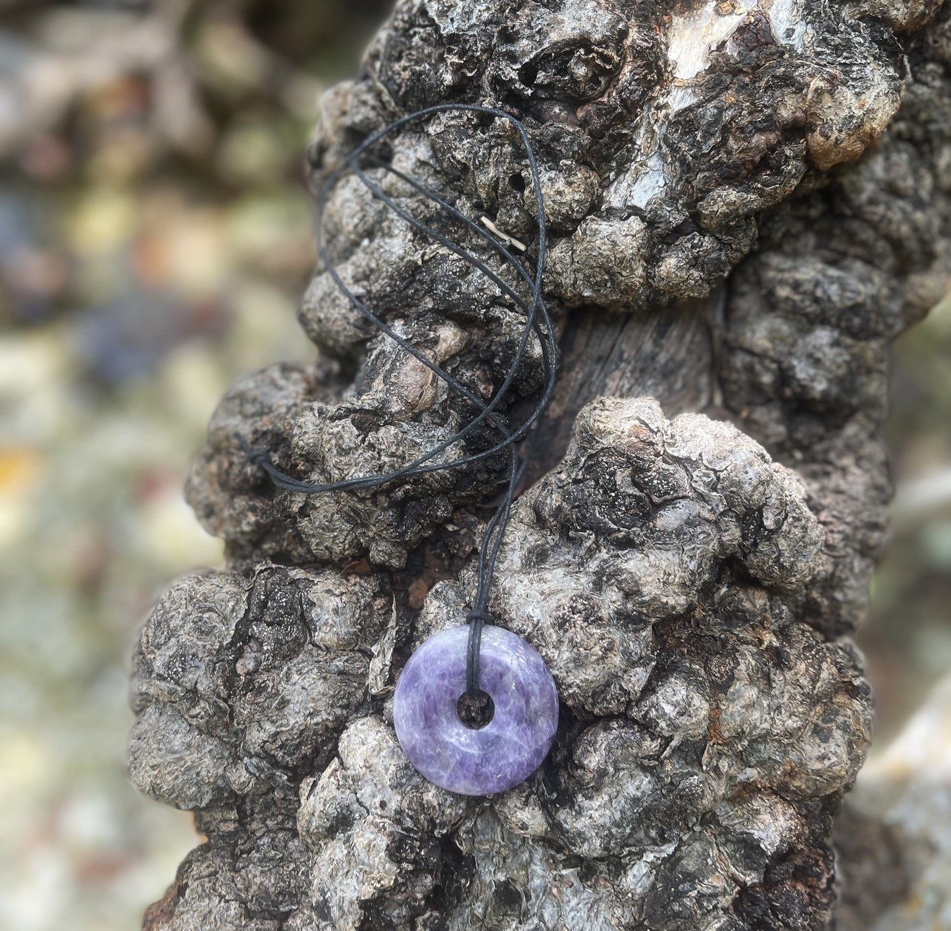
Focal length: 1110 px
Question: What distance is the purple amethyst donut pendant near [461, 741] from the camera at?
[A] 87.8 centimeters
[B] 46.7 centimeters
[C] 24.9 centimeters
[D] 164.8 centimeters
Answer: [C] 24.9 centimeters

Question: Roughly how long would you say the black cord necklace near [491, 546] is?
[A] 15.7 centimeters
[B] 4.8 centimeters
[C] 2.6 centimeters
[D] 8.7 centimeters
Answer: [A] 15.7 centimeters

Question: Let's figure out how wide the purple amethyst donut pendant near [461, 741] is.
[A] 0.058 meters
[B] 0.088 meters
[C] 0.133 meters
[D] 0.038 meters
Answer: [D] 0.038 meters

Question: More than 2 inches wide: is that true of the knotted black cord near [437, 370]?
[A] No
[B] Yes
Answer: [B] Yes

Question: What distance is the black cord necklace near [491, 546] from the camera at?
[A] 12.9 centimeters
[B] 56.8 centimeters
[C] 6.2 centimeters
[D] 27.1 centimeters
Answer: [D] 27.1 centimeters

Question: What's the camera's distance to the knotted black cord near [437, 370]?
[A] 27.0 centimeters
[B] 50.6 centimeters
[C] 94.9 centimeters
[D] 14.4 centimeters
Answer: [A] 27.0 centimeters

